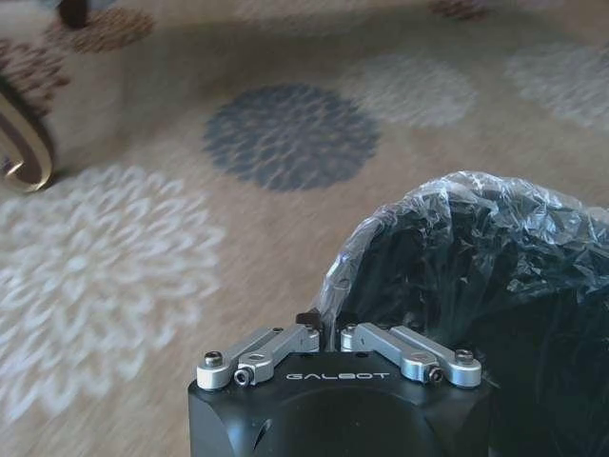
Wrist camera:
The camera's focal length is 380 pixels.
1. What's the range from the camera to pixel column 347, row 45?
Around 1.070 m.
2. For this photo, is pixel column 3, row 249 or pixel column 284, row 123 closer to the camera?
Pixel column 3, row 249.
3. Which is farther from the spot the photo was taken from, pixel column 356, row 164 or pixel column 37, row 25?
Pixel column 37, row 25.
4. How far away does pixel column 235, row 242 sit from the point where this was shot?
Around 0.618 m.
